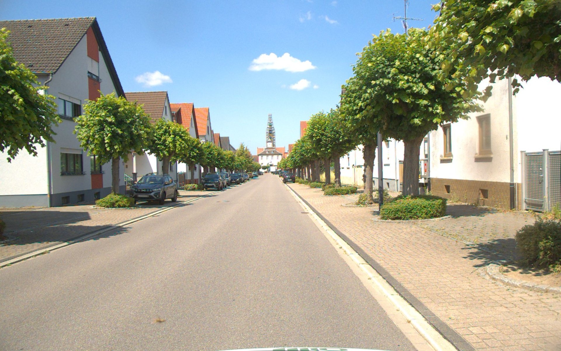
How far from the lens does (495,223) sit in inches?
455

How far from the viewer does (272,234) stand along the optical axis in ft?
38.9

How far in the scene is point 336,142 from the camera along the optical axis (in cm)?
2818

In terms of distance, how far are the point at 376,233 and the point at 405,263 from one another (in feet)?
11.7

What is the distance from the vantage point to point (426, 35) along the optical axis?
20.4 feet

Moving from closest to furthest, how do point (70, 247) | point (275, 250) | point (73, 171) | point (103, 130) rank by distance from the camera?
point (275, 250) → point (70, 247) → point (103, 130) → point (73, 171)

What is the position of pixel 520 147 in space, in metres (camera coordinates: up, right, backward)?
(0.72, 7.02, -14.06)

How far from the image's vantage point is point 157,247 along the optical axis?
10.1m

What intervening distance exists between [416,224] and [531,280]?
6.47 m

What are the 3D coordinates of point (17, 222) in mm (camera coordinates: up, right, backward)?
(-1574, -8972, -15806)

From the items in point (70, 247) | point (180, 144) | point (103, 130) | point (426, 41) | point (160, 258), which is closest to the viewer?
point (426, 41)

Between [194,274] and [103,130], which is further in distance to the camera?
[103,130]

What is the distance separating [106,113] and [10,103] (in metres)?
10.7

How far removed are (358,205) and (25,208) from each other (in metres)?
15.0

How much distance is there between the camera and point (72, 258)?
361 inches

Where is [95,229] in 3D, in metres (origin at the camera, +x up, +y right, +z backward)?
(-1.60, -5.63, -13.98)

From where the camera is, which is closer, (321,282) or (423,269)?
(321,282)

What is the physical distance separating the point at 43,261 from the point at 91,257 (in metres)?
0.86

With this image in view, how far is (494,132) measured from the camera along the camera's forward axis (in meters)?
15.6

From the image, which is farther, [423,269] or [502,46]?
[423,269]

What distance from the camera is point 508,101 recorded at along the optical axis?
14614 mm

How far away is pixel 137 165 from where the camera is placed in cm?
4379

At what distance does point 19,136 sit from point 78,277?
5512 millimetres
